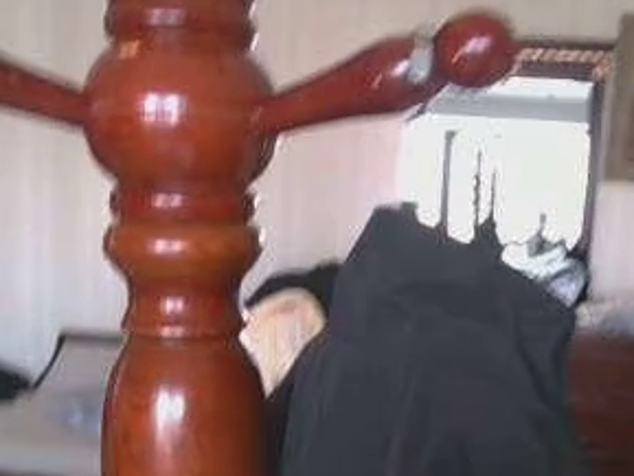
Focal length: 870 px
> If you stretched a string from point (531,123) straight to point (560,75), how long would it be?
0.20 metres
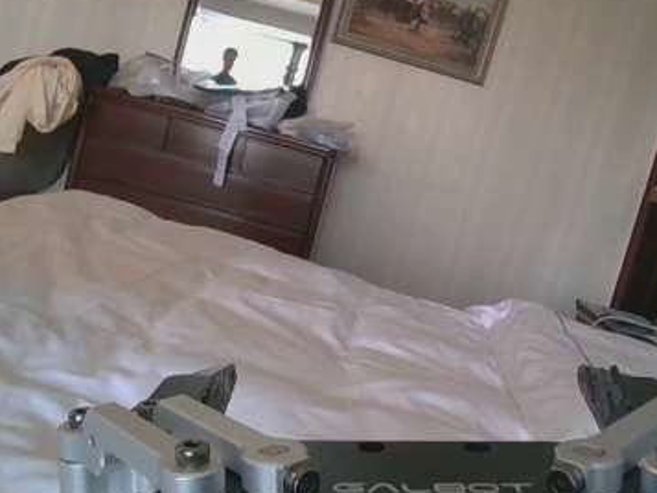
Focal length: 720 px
> If you stretched a string from point (118,190) straight to point (138,76), how long would it be?
0.53 metres
